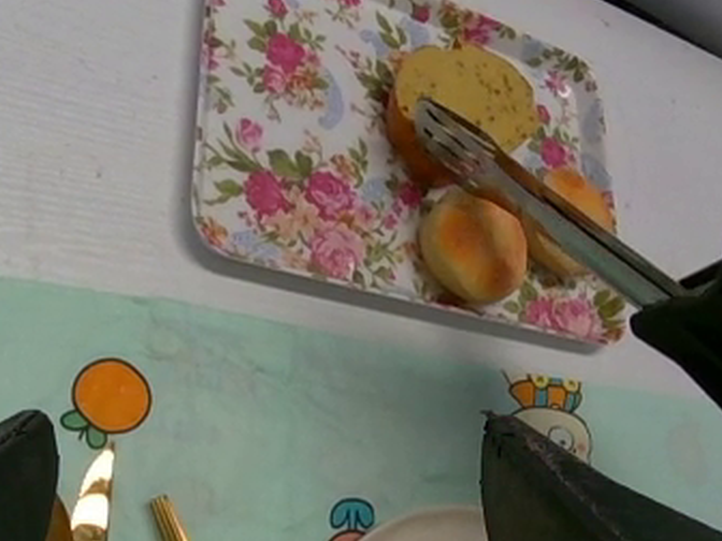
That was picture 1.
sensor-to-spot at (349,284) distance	44.1 cm.
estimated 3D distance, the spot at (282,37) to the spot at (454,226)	14.5 cm.
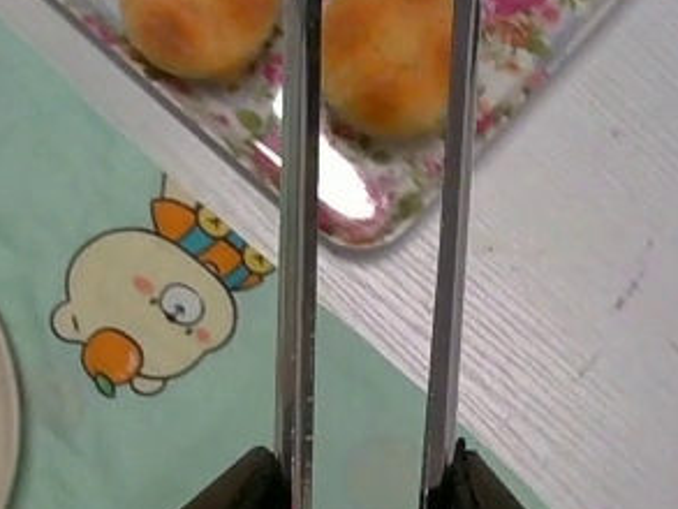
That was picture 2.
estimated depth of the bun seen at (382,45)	36.0 cm.
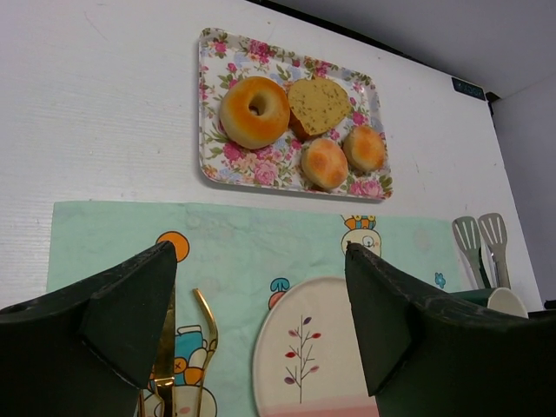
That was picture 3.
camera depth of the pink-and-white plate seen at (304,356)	38.7 cm.
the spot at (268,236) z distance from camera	41.0 cm.
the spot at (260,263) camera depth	39.7 cm.
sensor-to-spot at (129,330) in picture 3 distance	10.1 cm.
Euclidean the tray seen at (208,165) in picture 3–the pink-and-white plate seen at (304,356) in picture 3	24.6 cm.
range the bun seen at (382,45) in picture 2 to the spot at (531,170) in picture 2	8.3 cm.
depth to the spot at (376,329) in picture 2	37.8 cm.
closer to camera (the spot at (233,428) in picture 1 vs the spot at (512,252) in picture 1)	The spot at (233,428) in picture 1.
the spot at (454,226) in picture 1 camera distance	46.7 cm.
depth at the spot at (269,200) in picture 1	44.4 cm.
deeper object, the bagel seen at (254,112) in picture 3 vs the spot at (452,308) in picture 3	The bagel seen at (254,112) in picture 3.
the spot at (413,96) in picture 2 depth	35.9 cm.
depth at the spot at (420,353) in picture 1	46.6 cm.
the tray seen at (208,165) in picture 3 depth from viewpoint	40.0 cm.
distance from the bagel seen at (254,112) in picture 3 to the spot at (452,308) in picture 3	38.9 cm.
